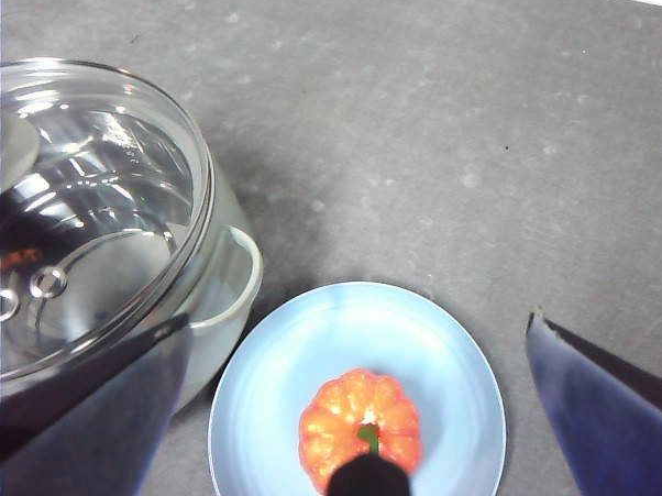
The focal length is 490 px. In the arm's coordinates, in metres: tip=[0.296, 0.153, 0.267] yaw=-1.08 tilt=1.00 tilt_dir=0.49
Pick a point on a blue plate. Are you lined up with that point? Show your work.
Blue plate: at (338, 328)
Where the gripper would land if lowered straight down: (358, 462)
Gap right in the picture ≈ -0.017 m
Gap up in the picture ≈ 0.109 m
Picture right, in the arm's axes = (cos(yaw), sin(yaw)) = (cos(-1.08), sin(-1.08)) = (0.471, -0.882)
Picture up, in the arm's axes = (-sin(yaw), cos(yaw)) = (0.882, 0.471)
Move = gap right · picture right + gap up · picture up = -0.017 · (0.471, -0.882) + 0.109 · (0.882, 0.471) = (0.088, 0.066) m
Target = tip + move = (0.296, 0.153) + (0.088, 0.066) = (0.384, 0.219) m
Distance to move = √(0.088² + 0.066²) = 0.110 m
Lined up (within 0.02 m)? 0.110 ≥ 0.02, so no
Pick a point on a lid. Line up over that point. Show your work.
Lid: at (106, 161)
Where the gripper would land if lowered straight down: (358, 462)
Gap right in the picture ≈ -0.185 m
Gap up in the picture ≈ 0.197 m
Picture right, in the arm's axes = (cos(yaw), sin(yaw)) = (cos(-1.08), sin(-1.08)) = (0.471, -0.882)
Picture up, in the arm's axes = (-sin(yaw), cos(yaw)) = (0.882, 0.471)
Move = gap right · picture right + gap up · picture up = -0.185 · (0.471, -0.882) + 0.197 · (0.882, 0.471) = (0.087, 0.256) m
Target = tip + move = (0.296, 0.153) + (0.087, 0.256) = (0.383, 0.409) m
Distance to move = √(0.087² + 0.256²) = 0.270 m
Lined up to begin with (within 0.02 m)? 0.270 ≥ 0.02, so no
